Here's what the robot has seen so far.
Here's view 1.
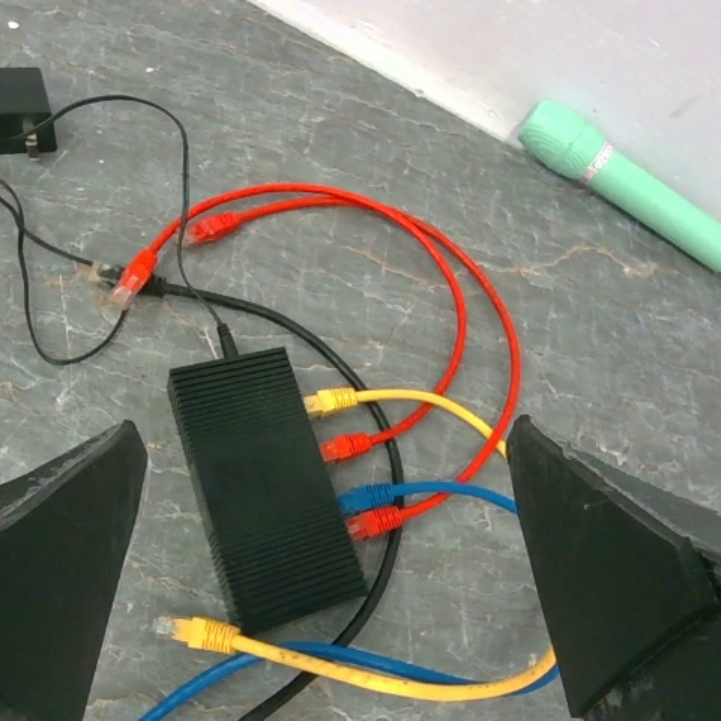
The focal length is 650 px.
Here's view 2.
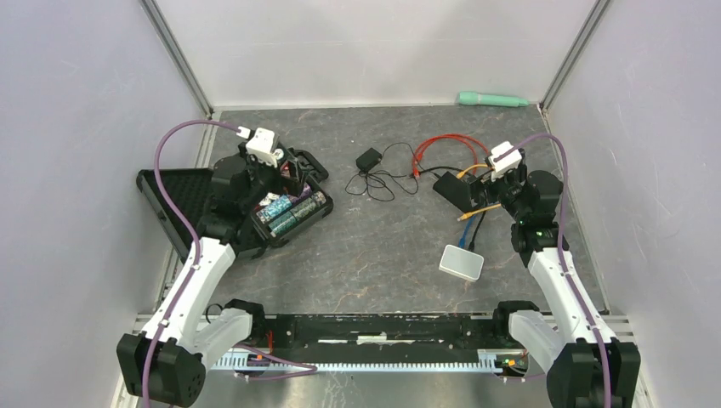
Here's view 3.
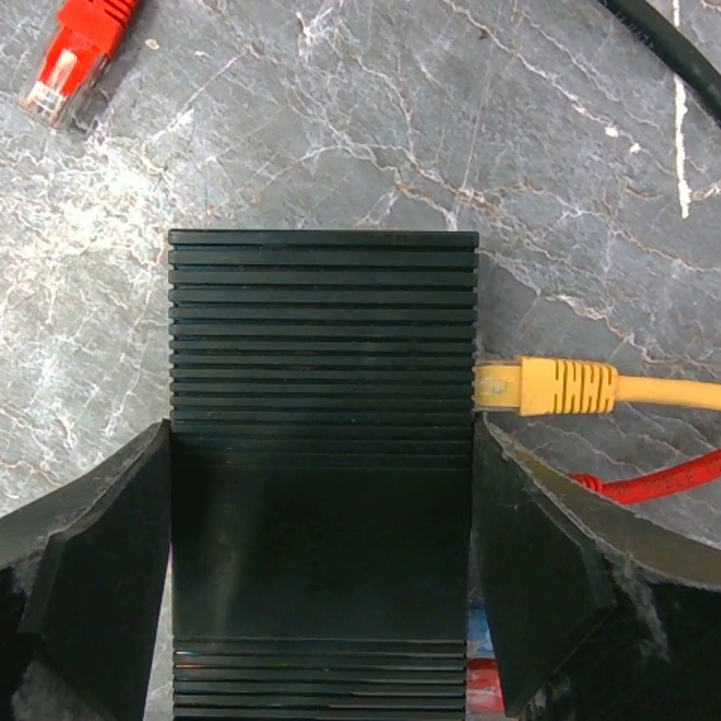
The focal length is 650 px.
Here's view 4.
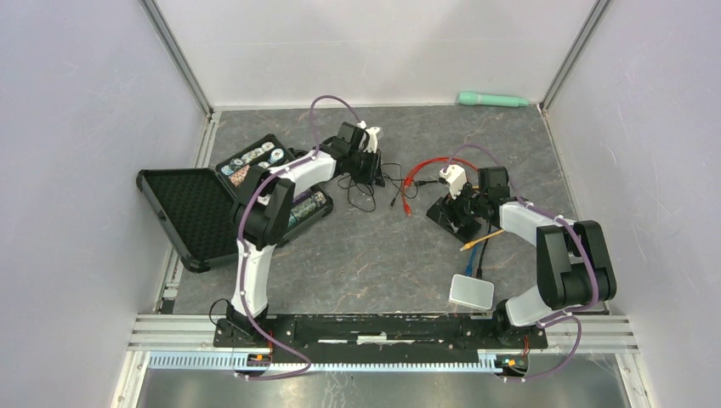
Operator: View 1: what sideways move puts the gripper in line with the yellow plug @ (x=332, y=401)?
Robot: Measured sideways from the fingers, the position of the yellow plug @ (x=332, y=401) is 0.002 metres to the right.
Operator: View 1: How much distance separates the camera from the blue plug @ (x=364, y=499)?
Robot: The image puts the blue plug @ (x=364, y=499) at a depth of 0.345 metres.
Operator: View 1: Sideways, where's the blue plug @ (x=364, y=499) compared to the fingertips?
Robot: Relative to the jaws, the side-to-side position of the blue plug @ (x=364, y=499) is 0.019 metres to the right.
